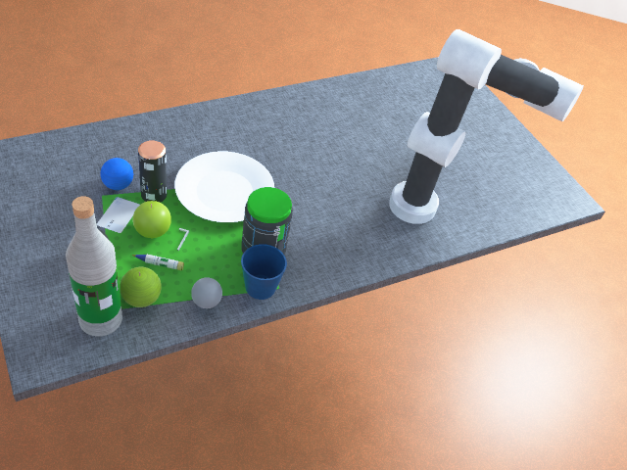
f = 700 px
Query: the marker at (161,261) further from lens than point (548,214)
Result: no
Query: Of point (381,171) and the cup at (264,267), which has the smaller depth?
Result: the cup at (264,267)
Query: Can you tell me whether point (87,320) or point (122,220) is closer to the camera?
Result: point (87,320)
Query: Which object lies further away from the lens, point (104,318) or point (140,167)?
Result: point (140,167)
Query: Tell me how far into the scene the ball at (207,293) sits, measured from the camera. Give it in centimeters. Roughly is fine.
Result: 125 cm
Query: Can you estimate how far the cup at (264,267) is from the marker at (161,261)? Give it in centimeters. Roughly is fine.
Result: 20 cm
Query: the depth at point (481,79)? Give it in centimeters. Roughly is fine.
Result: 125 cm
